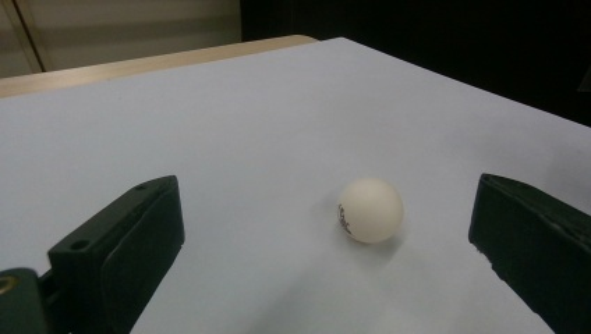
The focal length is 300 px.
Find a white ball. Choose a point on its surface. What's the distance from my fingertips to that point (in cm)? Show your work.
Where the fingertips would meet: pixel (321, 187), depth ≈ 11.4 cm
White ball: pixel (370, 202), depth ≈ 17.3 cm
Forward = object depth - fingertip depth = 17.3 - 11.4 = 5.9 cm
Right of the fingertips ≈ 3.3 cm
Down from the fingertips ≈ 1.3 cm
Straight-line distance = √(forward² + right² + down²) = √(5.9² + 3.3² + 1.3²) = 6.9 cm
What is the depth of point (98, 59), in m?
1.31
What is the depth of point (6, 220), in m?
0.18
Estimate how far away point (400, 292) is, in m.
0.17
